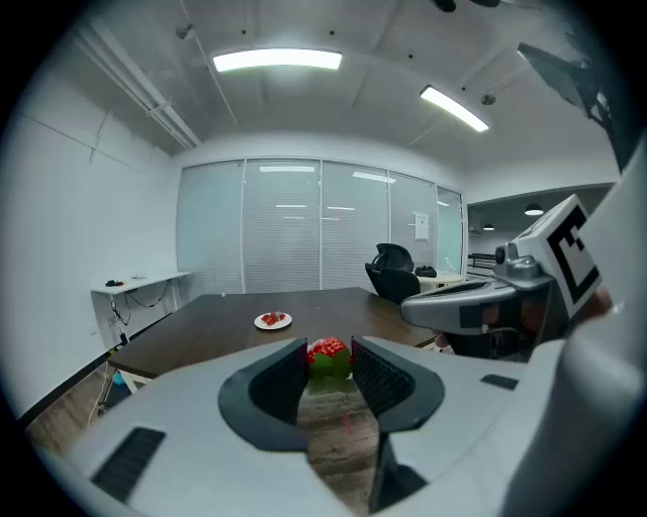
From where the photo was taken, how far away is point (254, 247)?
1938mm

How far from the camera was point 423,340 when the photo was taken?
0.443 m

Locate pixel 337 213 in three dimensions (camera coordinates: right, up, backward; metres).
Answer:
(0.166, 0.640, -2.084)

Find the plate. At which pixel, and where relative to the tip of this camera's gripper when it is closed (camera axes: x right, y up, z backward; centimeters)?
(261, 323), offset (-26.4, -20.6, -44.7)

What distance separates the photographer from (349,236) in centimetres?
213.1

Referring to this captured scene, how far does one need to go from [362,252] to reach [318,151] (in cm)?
166.8

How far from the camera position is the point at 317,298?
93.8 cm

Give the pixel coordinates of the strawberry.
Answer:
(329,356)

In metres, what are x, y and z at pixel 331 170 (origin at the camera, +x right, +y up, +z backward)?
(0.084, 1.300, -2.037)

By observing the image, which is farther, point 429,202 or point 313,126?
point 429,202

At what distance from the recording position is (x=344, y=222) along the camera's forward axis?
6.914ft

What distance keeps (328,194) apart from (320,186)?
6.01 inches

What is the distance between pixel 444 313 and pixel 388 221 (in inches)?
93.50

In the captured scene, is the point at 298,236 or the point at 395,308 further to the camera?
the point at 298,236

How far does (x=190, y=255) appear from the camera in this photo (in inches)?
70.45

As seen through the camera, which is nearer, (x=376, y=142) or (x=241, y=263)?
(x=241, y=263)

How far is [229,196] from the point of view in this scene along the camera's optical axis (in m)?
1.841

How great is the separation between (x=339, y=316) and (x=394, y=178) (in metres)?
2.466

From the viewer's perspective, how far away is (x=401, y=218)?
226.0 centimetres
